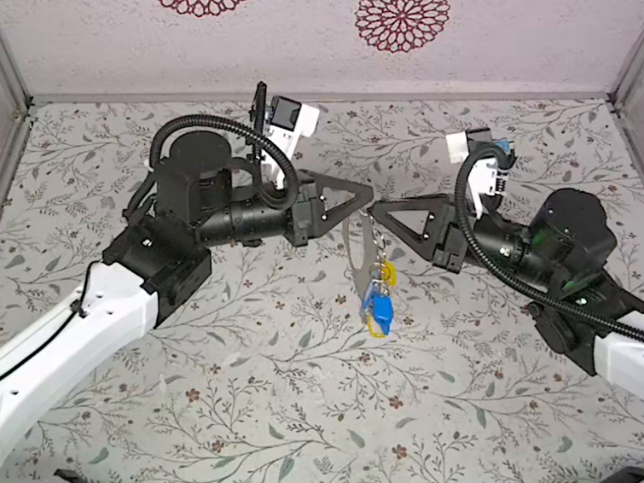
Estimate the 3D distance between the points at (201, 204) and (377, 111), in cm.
70.2
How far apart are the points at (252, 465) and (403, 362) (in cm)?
25.0
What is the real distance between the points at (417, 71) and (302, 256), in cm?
46.4
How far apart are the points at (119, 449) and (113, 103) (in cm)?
64.1
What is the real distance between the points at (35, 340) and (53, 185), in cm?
67.8
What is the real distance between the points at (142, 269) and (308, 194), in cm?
17.1
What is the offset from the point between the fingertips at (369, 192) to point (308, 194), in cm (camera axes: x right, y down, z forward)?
-6.8, -0.2, -6.7
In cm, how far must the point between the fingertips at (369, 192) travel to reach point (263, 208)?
12.6
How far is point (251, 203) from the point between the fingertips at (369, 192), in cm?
13.6
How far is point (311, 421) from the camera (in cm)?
85.6
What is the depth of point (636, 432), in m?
0.84
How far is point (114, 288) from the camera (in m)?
0.54
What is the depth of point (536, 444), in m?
0.84
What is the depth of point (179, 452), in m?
0.83
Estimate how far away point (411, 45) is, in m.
1.20
